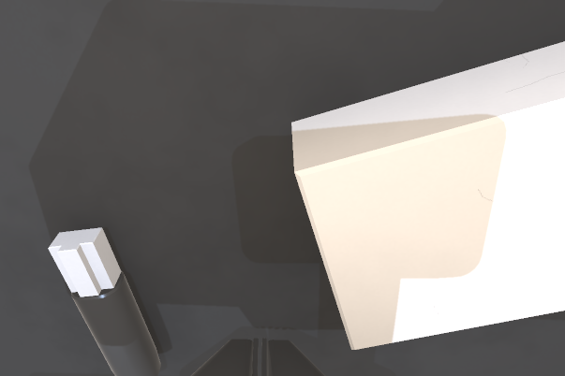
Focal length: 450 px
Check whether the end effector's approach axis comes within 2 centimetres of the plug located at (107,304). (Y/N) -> N
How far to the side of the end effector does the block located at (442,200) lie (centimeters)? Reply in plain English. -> 3.3 centimetres right, approximately.
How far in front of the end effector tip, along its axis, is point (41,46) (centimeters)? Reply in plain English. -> Around 1.3 centimetres forward.
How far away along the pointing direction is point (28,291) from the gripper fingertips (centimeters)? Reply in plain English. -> 1.4 centimetres forward.
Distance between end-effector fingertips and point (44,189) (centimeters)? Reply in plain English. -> About 7.1 centimetres straight-line.
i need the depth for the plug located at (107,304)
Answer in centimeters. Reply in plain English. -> Maybe 11.5 centimetres.
